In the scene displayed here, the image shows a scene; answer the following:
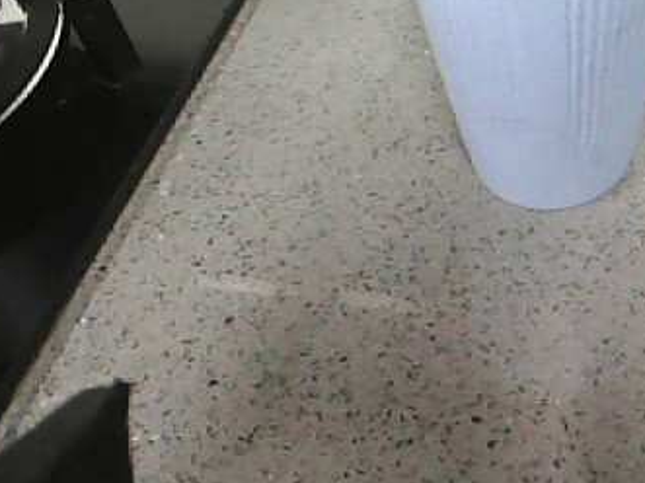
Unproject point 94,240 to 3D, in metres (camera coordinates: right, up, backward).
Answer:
(-0.077, 0.001, -0.342)

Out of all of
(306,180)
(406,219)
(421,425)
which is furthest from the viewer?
(306,180)

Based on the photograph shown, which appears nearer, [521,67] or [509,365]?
[521,67]

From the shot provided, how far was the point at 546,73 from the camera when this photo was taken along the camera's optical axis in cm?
25.1

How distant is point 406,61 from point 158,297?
13.4 cm

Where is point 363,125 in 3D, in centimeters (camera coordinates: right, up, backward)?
(1.5, 4.4, -35.7)

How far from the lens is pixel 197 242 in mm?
337

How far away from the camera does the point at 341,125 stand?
1.180 feet

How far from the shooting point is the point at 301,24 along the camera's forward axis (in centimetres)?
40.4

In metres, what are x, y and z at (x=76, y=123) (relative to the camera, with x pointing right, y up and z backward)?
(-0.093, 0.045, -0.380)

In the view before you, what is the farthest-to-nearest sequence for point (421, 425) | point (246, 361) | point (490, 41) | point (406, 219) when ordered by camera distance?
point (406, 219)
point (246, 361)
point (421, 425)
point (490, 41)

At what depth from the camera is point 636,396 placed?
26.5 centimetres

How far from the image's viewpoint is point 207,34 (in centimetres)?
39.9

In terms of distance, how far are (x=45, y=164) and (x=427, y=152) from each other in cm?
14.1

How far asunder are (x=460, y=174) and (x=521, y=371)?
82 millimetres

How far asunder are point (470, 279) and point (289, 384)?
65 mm

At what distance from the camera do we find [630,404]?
0.866 ft

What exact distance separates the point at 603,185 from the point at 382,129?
8.8 centimetres

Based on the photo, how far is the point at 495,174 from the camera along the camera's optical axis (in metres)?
0.308

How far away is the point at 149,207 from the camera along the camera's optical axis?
0.353 m

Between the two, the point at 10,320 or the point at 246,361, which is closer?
the point at 246,361

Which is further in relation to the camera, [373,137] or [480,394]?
[373,137]

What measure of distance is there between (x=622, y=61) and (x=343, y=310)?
11.7 cm
